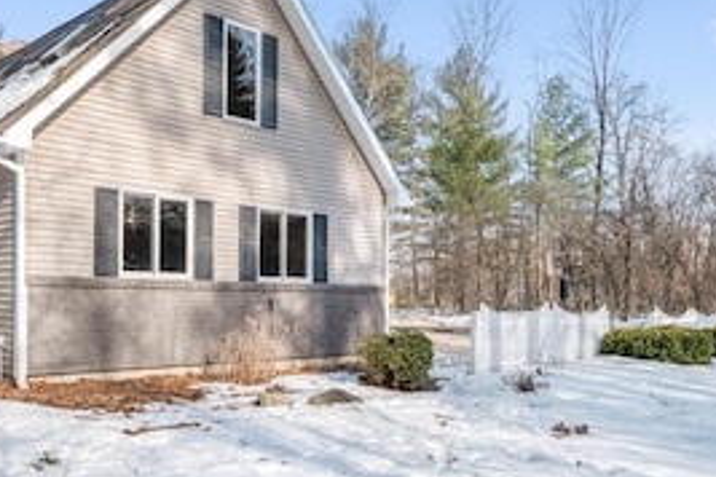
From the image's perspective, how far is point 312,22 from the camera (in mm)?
13783

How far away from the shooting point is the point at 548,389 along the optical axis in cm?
1187

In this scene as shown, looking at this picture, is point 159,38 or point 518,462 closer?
point 518,462

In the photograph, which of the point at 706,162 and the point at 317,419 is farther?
the point at 706,162

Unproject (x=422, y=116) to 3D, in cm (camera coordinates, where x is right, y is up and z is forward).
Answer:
(263, 521, 3543)

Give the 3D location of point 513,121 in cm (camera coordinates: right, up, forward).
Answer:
(657, 511, 3662)

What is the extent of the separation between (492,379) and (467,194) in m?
21.6

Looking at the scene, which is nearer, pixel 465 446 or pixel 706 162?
pixel 465 446

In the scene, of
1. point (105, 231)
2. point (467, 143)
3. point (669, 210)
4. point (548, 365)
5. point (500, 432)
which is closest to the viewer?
point (500, 432)

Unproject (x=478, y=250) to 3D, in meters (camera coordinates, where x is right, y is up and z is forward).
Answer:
(4.80, -0.36, 35.38)

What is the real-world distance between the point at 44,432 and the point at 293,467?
2552mm

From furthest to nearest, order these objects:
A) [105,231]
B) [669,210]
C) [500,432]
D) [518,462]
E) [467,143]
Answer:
[467,143]
[669,210]
[105,231]
[500,432]
[518,462]

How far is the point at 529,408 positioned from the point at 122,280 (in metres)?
5.56

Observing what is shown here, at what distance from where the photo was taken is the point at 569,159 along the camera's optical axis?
3682 centimetres

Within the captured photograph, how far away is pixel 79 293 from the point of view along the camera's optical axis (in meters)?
11.0

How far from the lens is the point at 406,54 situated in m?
33.6

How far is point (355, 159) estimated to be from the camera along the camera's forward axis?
50.4 feet

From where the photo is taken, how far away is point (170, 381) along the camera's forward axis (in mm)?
11519

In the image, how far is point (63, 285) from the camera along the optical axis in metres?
10.8

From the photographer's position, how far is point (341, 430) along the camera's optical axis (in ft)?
26.8

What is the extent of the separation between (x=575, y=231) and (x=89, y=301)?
23665 millimetres

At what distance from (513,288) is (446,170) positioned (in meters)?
6.26

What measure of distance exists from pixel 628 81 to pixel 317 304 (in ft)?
65.6
